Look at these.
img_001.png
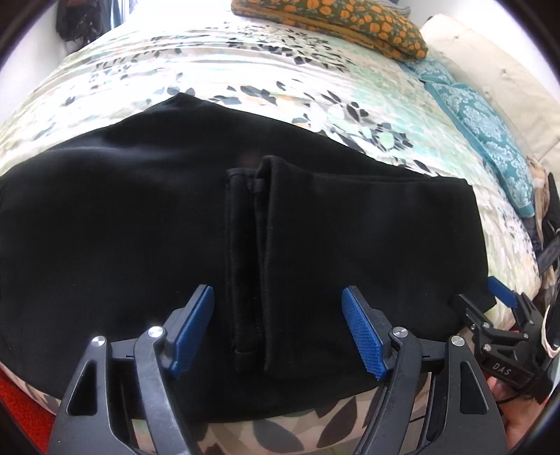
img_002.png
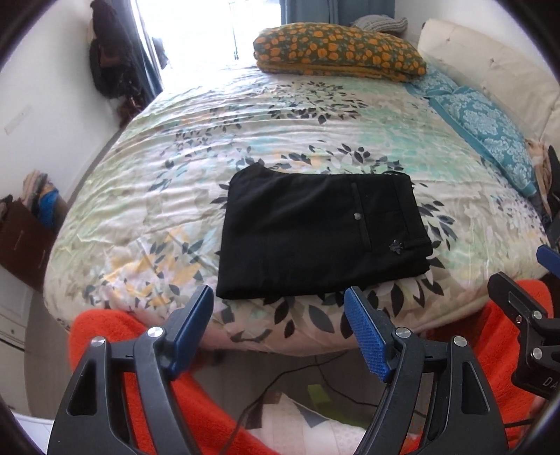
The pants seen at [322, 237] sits 297 mm from the camera.
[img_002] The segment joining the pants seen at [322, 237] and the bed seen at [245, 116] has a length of 532 mm.
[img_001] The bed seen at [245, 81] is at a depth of 258 mm.
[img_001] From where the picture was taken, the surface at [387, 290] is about 134 mm away.
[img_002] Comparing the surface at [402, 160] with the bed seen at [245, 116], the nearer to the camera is the surface at [402, 160].
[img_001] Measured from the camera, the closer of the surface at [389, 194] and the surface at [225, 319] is the surface at [225, 319].
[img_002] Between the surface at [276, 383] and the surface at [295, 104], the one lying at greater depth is the surface at [295, 104].
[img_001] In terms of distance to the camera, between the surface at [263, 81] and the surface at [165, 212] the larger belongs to the surface at [263, 81].
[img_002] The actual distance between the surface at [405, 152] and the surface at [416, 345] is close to 592 mm.
